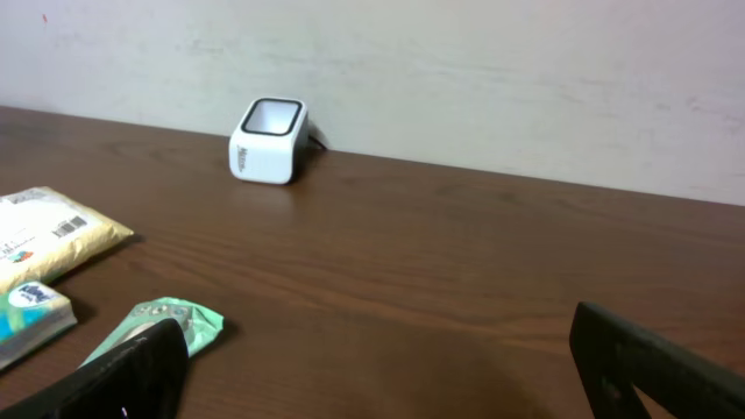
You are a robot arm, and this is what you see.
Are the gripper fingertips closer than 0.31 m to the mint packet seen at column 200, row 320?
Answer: Yes.
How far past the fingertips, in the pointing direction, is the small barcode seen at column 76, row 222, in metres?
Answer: 0.238 m.
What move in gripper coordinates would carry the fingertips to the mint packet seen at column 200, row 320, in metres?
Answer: 0.125 m to the left / 0.120 m down / 0.145 m forward.
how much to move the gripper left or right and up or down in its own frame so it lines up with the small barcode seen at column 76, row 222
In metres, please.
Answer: 0.275 m to the left / 0.086 m down.
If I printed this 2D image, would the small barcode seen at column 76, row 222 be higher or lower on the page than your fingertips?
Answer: Higher.
